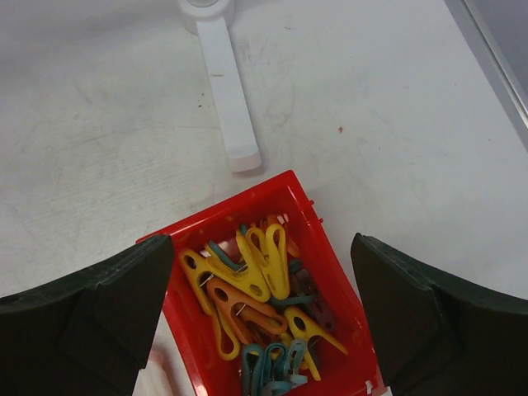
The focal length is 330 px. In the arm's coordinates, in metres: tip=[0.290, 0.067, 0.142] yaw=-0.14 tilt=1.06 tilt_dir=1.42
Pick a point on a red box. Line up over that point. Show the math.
Red box: pixel (345, 374)
Where the gripper would land: (253, 246)
Offset right in the image ≈ 0.071 m
Offset up in the image ≈ -0.096 m
Image right, in the arm's axes = (cos(yaw), sin(yaw)) = (cos(-0.14), sin(-0.14)) = (0.990, -0.140)
Image up, in the arm's axes = (-sin(yaw), cos(yaw)) = (0.140, 0.990)
Move = offset right · image right + offset up · image up = 0.071 · (0.990, -0.140) + (-0.096) · (0.140, 0.990) = (0.057, -0.105) m
Goal = tip + move = (0.290, 0.067) + (0.057, -0.105) = (0.347, -0.038) m
Distance to move = √(0.057² + (-0.105)²) = 0.119 m
Already lined up (within 0.02 m)? 0.119 ≥ 0.02, so no
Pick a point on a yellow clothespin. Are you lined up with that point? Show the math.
Yellow clothespin: pixel (303, 327)
Where the gripper would land: (253, 246)
Offset right in the image ≈ 0.040 m
Offset up in the image ≈ -0.063 m
Image right, in the arm's axes = (cos(yaw), sin(yaw)) = (cos(-0.14), sin(-0.14)) = (0.990, -0.140)
Image up, in the arm's axes = (-sin(yaw), cos(yaw)) = (0.140, 0.990)
Move = offset right · image right + offset up · image up = 0.040 · (0.990, -0.140) + (-0.063) · (0.140, 0.990) = (0.031, -0.068) m
Goal = tip + move = (0.290, 0.067) + (0.031, -0.068) = (0.321, -0.001) m
Distance to move = √(0.031² + (-0.068)²) = 0.075 m
Lined up (within 0.02 m)? 0.075 ≥ 0.02, so no
